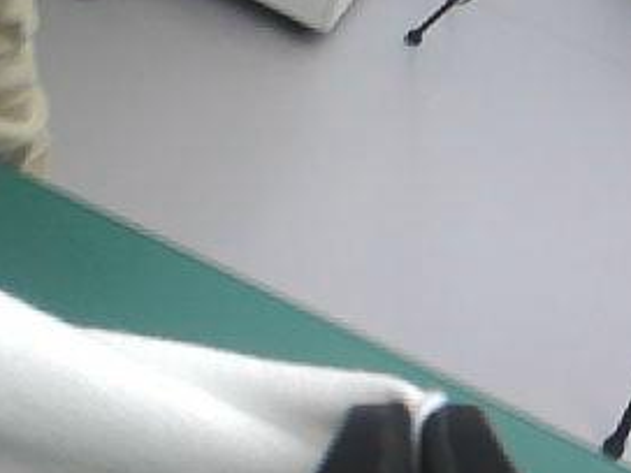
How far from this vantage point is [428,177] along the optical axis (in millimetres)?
1778

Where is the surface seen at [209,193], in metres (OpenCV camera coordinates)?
(-0.150, -0.062, 1.649)

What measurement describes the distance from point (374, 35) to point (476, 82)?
0.196 metres

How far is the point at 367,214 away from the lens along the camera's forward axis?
1.696 meters

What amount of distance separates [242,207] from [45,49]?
405 mm

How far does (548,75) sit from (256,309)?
58.64 inches

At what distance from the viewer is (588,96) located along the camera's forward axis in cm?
201.8

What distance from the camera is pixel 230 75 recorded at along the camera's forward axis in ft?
5.997

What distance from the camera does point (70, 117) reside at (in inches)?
66.14

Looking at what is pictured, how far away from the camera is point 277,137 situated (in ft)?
5.782

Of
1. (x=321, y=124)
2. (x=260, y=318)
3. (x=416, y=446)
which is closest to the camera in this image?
(x=416, y=446)

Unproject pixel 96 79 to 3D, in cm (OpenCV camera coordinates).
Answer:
(-32.8, -23.6, 174.5)

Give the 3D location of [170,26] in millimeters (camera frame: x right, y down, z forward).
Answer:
(-235, -342, 1873)

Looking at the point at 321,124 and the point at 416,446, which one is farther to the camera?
the point at 321,124

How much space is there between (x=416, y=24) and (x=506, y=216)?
0.464 m

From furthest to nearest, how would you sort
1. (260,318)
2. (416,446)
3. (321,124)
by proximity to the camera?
(321,124) → (260,318) → (416,446)

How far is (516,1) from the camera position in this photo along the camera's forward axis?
7.106ft

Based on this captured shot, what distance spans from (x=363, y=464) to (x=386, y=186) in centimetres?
164.8

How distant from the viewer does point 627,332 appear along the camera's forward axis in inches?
65.57

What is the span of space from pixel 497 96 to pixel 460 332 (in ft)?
1.763

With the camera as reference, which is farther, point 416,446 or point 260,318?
point 260,318

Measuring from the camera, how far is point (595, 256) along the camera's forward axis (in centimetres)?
175.4
